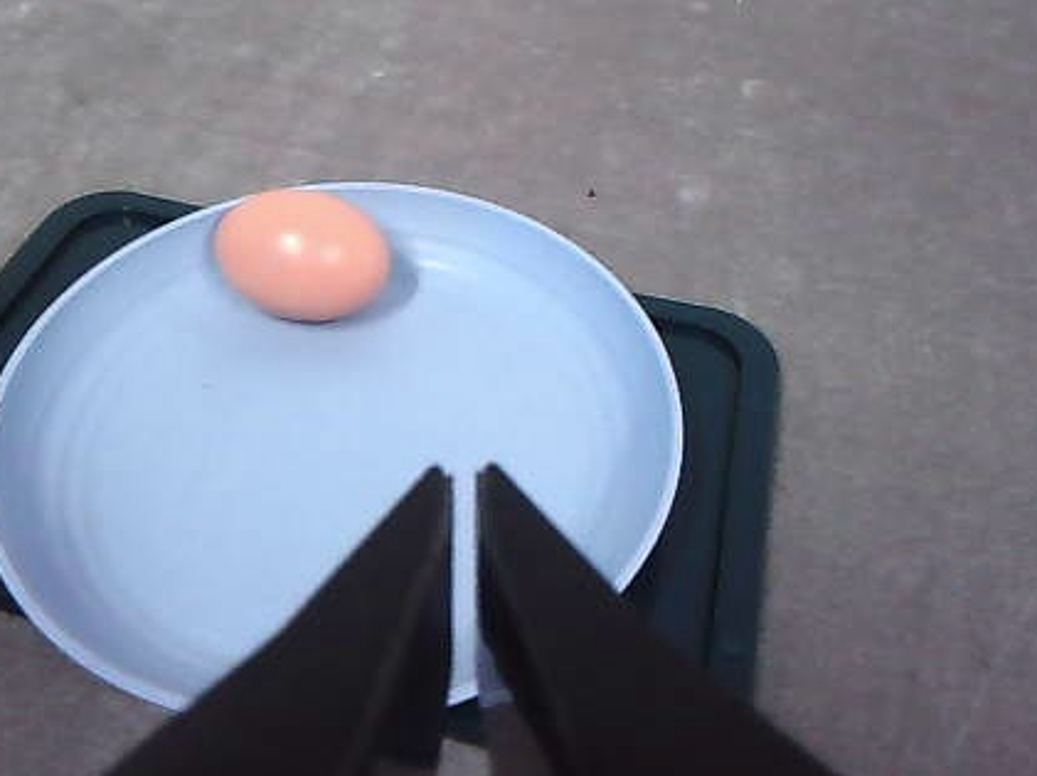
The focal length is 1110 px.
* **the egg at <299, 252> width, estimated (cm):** 5.6
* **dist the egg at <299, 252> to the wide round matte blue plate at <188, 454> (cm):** 6.9
